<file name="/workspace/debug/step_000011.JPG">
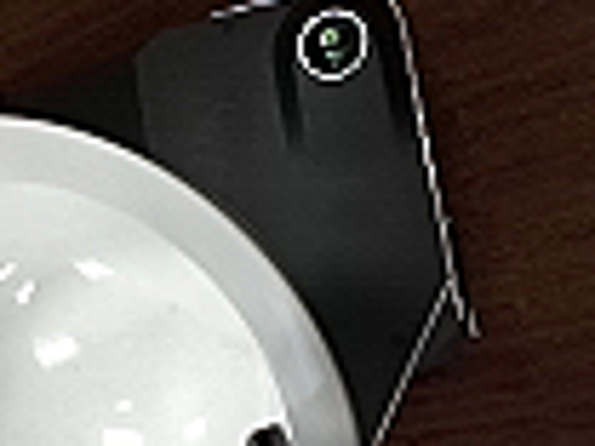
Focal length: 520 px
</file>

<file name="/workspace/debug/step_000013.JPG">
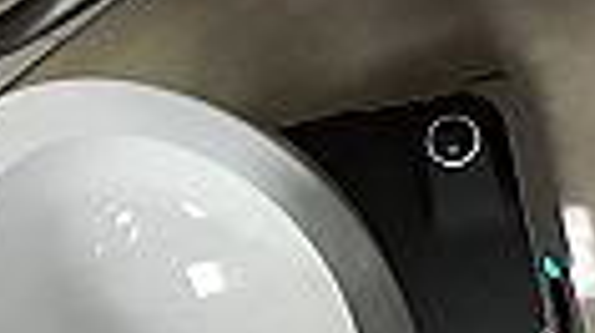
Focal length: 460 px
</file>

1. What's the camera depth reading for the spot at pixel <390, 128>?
Close to 51.2 cm.
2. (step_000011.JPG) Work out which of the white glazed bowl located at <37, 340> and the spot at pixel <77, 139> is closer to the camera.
I'd say the spot at pixel <77, 139>.
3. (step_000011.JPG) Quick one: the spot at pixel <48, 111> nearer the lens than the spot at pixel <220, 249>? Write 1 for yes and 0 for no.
0
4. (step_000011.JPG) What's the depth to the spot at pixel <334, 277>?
I'd estimate 41.3 cm.
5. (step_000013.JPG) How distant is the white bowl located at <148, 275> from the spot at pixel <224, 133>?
Looks like 6.8 cm.
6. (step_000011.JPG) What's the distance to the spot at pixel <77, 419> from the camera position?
That's 15.6 cm.
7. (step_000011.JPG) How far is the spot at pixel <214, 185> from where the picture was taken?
Roughly 43.0 cm from the viewpoint.
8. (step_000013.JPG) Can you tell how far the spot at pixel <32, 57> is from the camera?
Roughly 117.0 cm.
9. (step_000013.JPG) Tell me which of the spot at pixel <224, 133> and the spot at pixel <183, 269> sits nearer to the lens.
The spot at pixel <224, 133> is closer.
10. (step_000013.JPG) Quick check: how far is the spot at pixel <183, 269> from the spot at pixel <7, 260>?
Best guess: 6.5 cm.
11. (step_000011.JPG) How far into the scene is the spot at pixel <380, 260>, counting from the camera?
Its depth is about 40.9 cm.
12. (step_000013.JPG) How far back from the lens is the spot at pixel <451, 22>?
Roughly 75.0 cm from the viewpoint.
